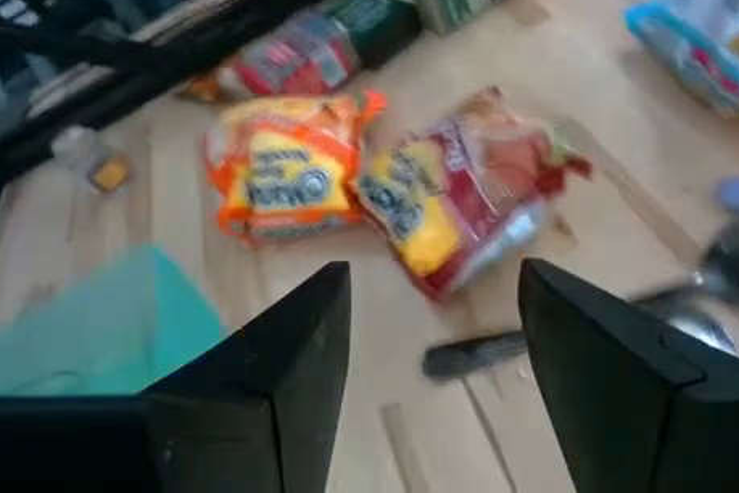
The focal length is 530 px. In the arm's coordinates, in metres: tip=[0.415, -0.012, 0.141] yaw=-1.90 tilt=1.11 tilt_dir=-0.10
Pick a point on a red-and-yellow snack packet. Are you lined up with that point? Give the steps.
Red-and-yellow snack packet: at (472, 203)
Where the gripper would land if lowered vertically: (575, 468)
Offset right in the image ~ -0.017 m
Offset up in the image ~ 0.105 m
Image right, in the arm's axes = (cos(yaw), sin(yaw)) = (cos(-1.90), sin(-1.90)) = (-0.323, -0.946)
Image up, in the arm's axes = (-sin(yaw), cos(yaw)) = (0.946, -0.323)
Move = offset right * image right + offset up * image up = -0.017 * (-0.323, -0.946) + 0.105 * (0.946, -0.323) = (0.105, -0.018) m
Goal = tip + move = (0.415, -0.012) + (0.105, -0.018) = (0.520, -0.030) m
Distance to move = sqrt(0.105**2 + (-0.018)**2) = 0.107 m
Lined up (within 0.02 m)? 0.107 >= 0.02, so no
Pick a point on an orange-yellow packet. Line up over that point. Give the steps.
Orange-yellow packet: at (287, 163)
Where the gripper would land if lowered vertically: (575, 468)
Offset right in the image ~ -0.133 m
Offset up in the image ~ 0.178 m
Image right, in the arm's axes = (cos(yaw), sin(yaw)) = (cos(-1.90), sin(-1.90)) = (-0.323, -0.946)
Image up, in the arm's axes = (-sin(yaw), cos(yaw)) = (0.946, -0.323)
Move = offset right * image right + offset up * image up = -0.133 * (-0.323, -0.946) + 0.178 * (0.946, -0.323) = (0.211, 0.068) m
Goal = tip + move = (0.415, -0.012) + (0.211, 0.068) = (0.626, 0.056) m
Distance to move = sqrt(0.211**2 + 0.068**2) = 0.222 m
Lined up before the move (within 0.02 m)? 0.222 >= 0.02, so no
